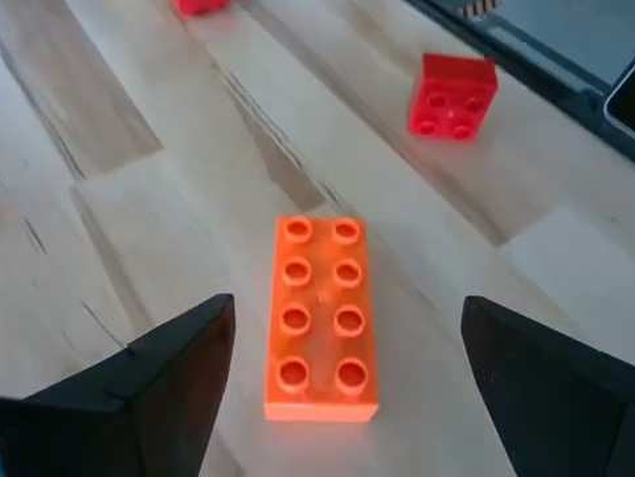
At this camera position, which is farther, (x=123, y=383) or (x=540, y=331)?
(x=540, y=331)

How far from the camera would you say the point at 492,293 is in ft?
0.53

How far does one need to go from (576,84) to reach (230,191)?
7.82 inches

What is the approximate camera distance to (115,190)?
0.586 ft

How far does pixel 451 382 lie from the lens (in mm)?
141

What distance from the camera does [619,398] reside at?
0.196 ft

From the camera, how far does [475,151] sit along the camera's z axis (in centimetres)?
20.2

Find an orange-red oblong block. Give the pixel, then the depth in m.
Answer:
[320, 318], 0.127 m

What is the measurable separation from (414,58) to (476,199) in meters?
0.10

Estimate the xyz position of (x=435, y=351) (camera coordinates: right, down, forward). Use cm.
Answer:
(4.1, 3.9, 14.6)

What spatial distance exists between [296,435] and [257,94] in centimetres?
16.1

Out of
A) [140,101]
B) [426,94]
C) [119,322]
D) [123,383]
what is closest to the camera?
[123,383]

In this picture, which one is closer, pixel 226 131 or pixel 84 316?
pixel 84 316

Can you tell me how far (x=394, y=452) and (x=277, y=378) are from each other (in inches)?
1.77

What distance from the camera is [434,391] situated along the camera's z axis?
0.14 meters

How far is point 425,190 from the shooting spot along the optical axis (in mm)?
187

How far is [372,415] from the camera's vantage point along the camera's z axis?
0.12 m

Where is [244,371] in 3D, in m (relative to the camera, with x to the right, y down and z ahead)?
(-0.024, 0.043, 0.139)
